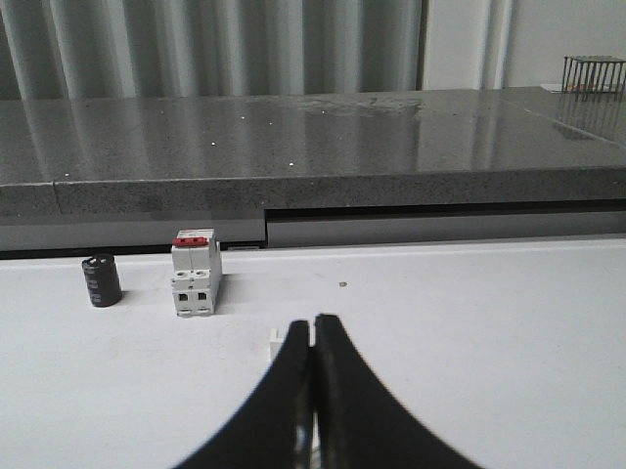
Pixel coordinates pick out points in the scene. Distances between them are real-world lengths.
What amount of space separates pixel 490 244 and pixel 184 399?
15.92 inches

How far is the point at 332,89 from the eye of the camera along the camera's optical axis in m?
1.093

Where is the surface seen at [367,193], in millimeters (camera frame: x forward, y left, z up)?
(557, -67, 34)

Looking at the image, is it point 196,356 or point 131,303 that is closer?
point 196,356

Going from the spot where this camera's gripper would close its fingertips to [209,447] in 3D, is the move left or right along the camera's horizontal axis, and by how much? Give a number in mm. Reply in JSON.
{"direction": "left", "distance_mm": 17}

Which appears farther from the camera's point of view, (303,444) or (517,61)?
(517,61)

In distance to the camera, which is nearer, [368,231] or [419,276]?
[419,276]

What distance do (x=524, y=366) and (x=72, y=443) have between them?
0.343 meters

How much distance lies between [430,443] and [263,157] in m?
0.574

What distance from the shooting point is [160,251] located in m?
0.597

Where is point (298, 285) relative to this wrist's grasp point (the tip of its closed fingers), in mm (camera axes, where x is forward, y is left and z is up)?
(399, 15, -35)

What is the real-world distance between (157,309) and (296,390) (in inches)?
17.00

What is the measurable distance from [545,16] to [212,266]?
988mm

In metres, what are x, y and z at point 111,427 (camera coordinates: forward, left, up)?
(0.345, 0.141, -0.145)

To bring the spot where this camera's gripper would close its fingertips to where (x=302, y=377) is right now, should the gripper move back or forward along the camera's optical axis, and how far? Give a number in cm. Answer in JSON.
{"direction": "back", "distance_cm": 3.1}

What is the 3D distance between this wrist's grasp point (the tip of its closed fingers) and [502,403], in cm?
29.6

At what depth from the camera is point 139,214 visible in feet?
1.873

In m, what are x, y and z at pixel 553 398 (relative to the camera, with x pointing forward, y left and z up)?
(0.360, -0.180, -0.130)

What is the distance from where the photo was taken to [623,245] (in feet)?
1.918

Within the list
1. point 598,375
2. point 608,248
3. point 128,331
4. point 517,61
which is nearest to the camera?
point 598,375

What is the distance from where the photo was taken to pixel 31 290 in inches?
20.64

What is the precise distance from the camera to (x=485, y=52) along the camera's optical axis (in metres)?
1.093

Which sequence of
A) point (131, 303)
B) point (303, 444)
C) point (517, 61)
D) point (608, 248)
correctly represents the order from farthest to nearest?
point (517, 61) → point (608, 248) → point (131, 303) → point (303, 444)

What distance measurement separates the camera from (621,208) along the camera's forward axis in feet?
1.964

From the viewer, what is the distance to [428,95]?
3.436 ft

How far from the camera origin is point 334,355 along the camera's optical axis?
9.3 cm

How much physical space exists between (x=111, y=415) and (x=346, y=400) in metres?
0.335
